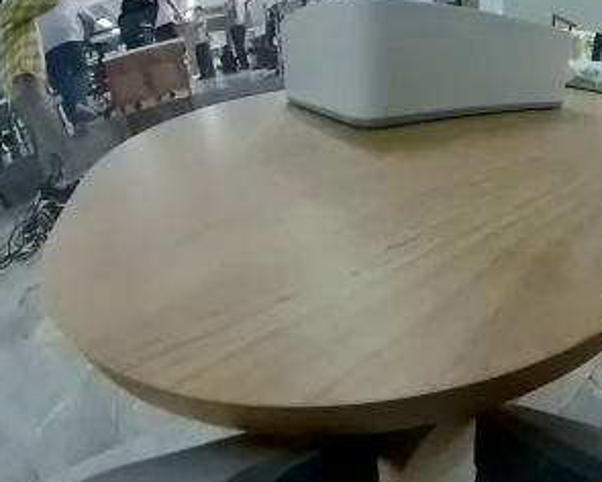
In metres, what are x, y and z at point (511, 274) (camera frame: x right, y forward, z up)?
(0.056, 0.069, -0.009)

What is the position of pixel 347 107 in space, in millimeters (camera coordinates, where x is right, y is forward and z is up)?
(28, 207, 93)

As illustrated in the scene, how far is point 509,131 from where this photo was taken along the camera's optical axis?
0.572ft

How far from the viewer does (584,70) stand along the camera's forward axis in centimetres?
38.6

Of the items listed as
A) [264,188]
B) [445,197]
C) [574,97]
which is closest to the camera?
[445,197]

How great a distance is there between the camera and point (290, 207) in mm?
125

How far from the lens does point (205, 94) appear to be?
289.7 cm

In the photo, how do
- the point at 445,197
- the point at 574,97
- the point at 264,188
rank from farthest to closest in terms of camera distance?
the point at 574,97 > the point at 264,188 > the point at 445,197

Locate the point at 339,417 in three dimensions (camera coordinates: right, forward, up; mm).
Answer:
(6, 61, -38)

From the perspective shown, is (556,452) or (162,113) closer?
(556,452)

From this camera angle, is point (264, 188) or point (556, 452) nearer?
point (556, 452)

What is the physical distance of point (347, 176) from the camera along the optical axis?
141 mm

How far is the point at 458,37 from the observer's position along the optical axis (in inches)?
6.94

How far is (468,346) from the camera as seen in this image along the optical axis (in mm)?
56

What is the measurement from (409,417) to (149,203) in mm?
152

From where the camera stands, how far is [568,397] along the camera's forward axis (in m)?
0.365

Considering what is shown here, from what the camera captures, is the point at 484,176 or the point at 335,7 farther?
the point at 335,7

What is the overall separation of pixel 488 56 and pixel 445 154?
0.124 meters

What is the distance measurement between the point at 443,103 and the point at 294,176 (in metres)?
0.136

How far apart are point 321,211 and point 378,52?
125mm

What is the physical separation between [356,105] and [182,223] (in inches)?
5.25

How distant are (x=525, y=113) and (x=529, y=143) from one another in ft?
0.353

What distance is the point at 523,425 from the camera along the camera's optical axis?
61mm
